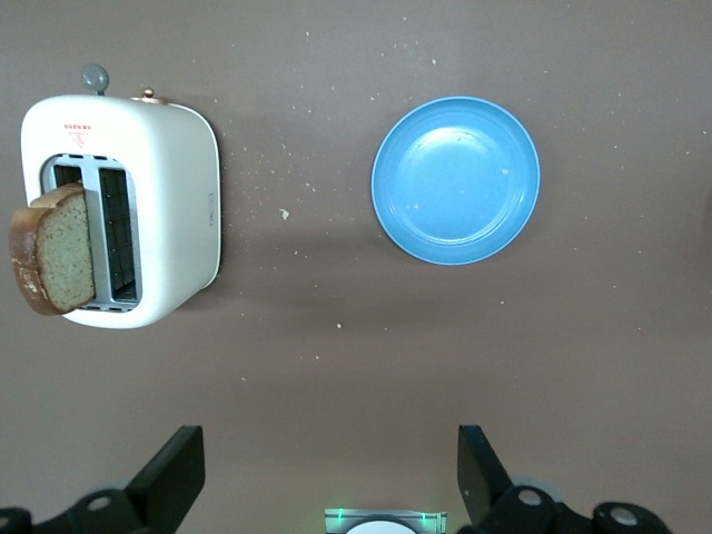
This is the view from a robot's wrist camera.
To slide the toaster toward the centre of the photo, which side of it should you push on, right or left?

Left

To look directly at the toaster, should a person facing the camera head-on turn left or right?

Right

